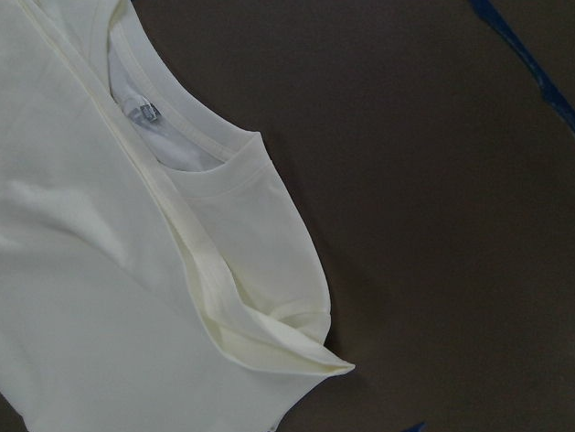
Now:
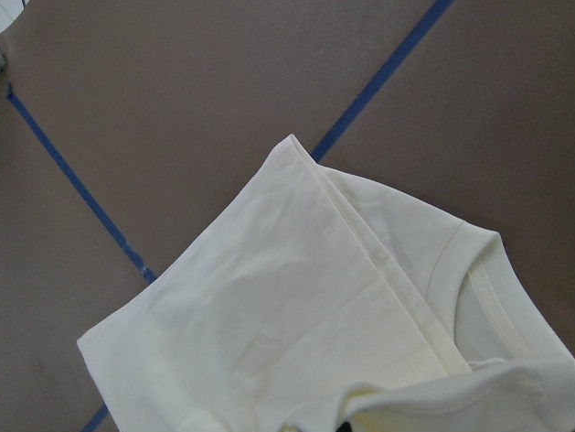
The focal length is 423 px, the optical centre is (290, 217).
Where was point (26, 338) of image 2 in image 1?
out of view
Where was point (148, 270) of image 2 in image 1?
out of view
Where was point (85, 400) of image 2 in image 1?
out of view
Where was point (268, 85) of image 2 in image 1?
out of view
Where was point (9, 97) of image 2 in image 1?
out of view
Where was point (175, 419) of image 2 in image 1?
out of view
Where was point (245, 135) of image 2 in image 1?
out of view
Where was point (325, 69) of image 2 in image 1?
out of view
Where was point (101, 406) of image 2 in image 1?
out of view
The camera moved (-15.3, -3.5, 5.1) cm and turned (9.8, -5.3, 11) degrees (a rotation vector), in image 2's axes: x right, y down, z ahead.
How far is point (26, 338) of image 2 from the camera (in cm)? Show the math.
Match in image 1: out of view, so can't triangulate
Depth ~ 46.6 cm
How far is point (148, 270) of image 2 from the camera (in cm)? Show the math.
Match in image 1: out of view, so can't triangulate
Depth ~ 39.8 cm
